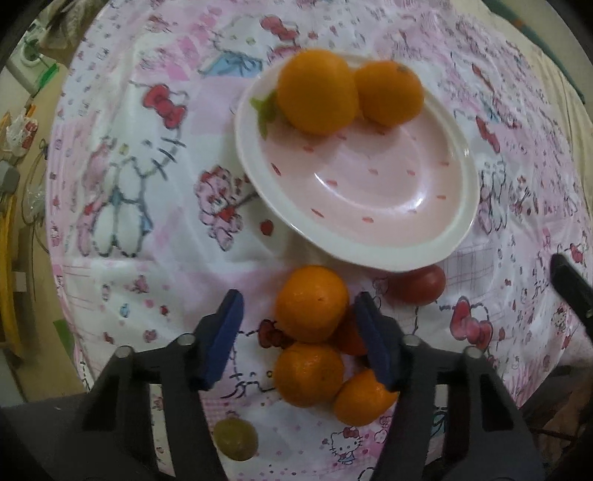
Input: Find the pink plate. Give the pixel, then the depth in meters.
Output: (371,257), 0.123 metres
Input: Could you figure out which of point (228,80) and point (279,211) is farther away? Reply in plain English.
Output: Point (228,80) is the farther one.
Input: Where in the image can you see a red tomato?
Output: (418,285)
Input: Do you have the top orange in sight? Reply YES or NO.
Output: YES
